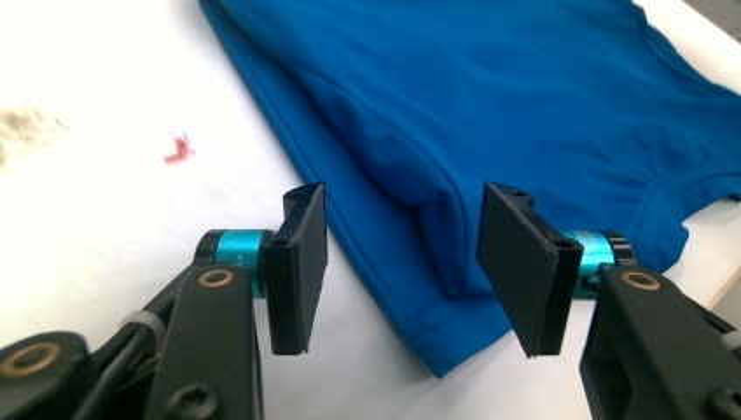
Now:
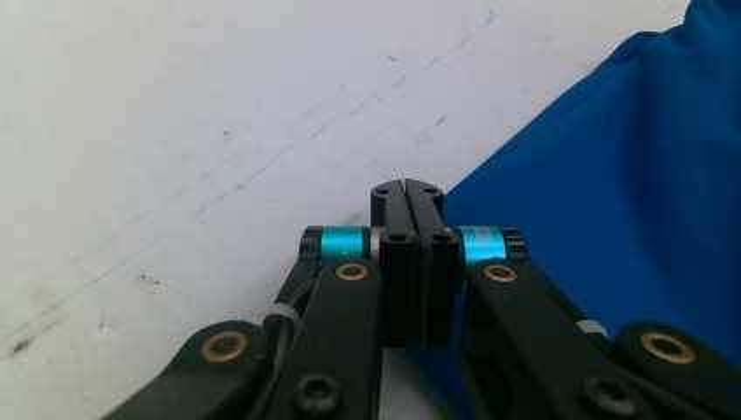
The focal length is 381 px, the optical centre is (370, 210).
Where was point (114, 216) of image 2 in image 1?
out of view
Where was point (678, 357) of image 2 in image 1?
on the gripper
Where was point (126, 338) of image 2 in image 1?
out of view
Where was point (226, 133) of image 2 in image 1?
out of view
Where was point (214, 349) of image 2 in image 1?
on the gripper
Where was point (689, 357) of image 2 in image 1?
on the gripper
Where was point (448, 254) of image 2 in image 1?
on the gripper
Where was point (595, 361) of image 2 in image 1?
on the gripper
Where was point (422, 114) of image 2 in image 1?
out of view
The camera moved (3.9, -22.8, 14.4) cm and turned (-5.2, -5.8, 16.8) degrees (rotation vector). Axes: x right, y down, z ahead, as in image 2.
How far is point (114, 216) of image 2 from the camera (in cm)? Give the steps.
Same point in image 1: out of view, so can't triangulate
Depth by eye ≈ 11.9 cm
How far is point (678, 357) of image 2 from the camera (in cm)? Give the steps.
Same point in image 1: it moves with the camera, so can't triangulate
Depth by eye ≈ 5.5 cm
